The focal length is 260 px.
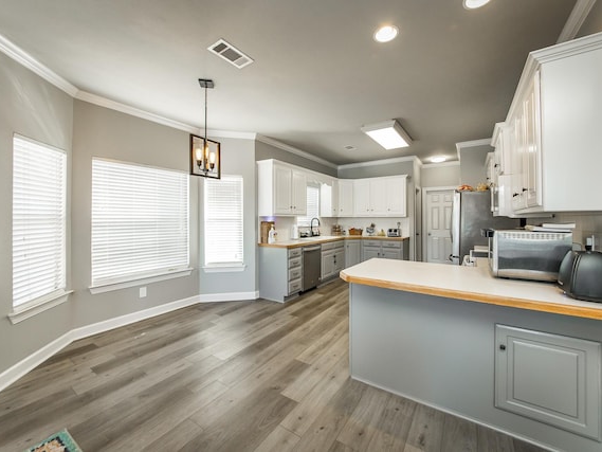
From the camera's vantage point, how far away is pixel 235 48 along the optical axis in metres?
2.17

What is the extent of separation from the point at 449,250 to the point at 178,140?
6052 mm

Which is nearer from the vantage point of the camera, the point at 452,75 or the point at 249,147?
the point at 452,75

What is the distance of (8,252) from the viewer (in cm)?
226

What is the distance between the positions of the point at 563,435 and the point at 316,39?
10.0 ft

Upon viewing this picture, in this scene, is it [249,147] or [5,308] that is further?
[249,147]

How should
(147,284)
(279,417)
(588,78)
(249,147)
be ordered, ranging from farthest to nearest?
(249,147)
(147,284)
(279,417)
(588,78)

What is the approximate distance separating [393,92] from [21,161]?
369 cm

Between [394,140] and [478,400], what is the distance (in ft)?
12.5

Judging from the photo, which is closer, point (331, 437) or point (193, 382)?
point (331, 437)

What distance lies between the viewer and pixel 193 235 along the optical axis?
13.4ft

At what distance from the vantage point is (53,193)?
276 centimetres

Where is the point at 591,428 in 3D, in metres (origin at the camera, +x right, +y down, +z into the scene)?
(1.57, 1.09, 1.33)

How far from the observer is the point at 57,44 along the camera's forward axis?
2.20 meters

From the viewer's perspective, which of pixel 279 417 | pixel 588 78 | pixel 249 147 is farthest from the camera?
pixel 249 147

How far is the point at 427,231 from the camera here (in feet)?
20.8

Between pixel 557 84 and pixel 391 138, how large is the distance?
9.90ft

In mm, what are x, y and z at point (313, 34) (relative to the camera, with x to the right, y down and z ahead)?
(104, -1469, 1974)

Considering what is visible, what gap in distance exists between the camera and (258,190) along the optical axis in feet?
14.7

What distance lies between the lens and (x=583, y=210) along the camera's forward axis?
4.31 feet

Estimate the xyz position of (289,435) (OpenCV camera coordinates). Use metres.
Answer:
(-0.07, 1.33, 1.64)

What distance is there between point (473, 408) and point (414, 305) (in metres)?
0.72

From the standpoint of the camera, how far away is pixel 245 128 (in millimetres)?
4095
